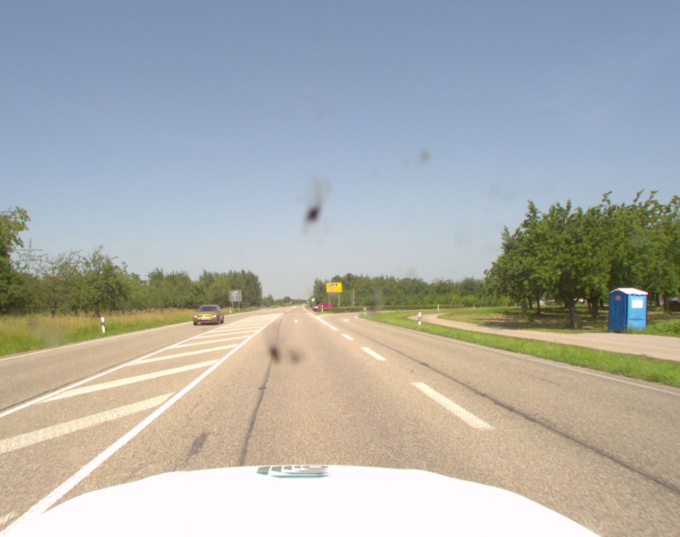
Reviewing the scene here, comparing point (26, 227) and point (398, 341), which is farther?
point (26, 227)

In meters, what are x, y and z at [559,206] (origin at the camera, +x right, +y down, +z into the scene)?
(12.83, -3.56, 28.39)

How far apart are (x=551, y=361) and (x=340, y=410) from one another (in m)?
6.95

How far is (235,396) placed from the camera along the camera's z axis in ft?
22.4

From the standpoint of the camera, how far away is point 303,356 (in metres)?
12.0

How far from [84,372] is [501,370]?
9.17 metres

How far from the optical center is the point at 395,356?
11993mm

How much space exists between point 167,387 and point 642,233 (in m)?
30.7

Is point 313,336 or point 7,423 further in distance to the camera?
point 313,336

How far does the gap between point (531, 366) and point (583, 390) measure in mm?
2704

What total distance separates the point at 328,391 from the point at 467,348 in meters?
7.88

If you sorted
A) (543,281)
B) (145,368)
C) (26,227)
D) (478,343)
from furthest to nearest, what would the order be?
(543,281), (26,227), (478,343), (145,368)

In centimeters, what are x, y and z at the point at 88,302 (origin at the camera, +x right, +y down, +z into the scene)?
(-2403, 316, 3898)

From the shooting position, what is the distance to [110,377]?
855 centimetres

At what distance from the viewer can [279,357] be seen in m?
11.7

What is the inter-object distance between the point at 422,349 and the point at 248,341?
22.0 ft

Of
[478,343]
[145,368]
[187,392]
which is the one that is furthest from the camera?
[478,343]

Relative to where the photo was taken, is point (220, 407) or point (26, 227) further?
point (26, 227)

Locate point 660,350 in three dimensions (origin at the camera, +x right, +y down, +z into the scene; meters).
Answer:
(10.99, 2.88, 16.67)

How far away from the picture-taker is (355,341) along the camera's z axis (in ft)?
53.1

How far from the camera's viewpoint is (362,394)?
708 cm

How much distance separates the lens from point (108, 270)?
40.4 meters

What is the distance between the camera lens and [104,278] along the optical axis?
1537 inches
